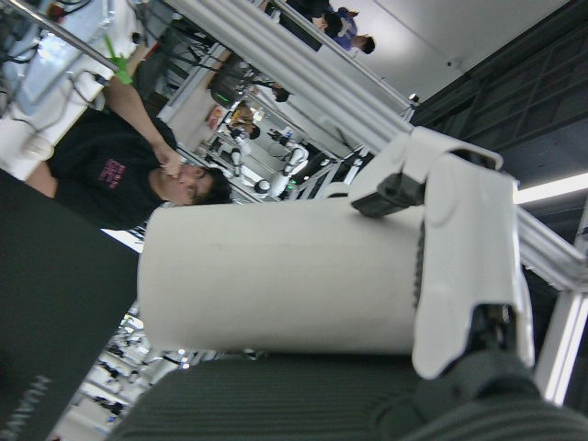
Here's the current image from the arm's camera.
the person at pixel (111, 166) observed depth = 143.5 centimeters
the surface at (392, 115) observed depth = 61.5 centimeters
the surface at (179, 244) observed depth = 14.6 centimeters
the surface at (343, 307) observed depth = 13.4 centimeters
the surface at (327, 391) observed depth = 11.1 centimeters
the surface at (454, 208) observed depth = 10.0 centimeters
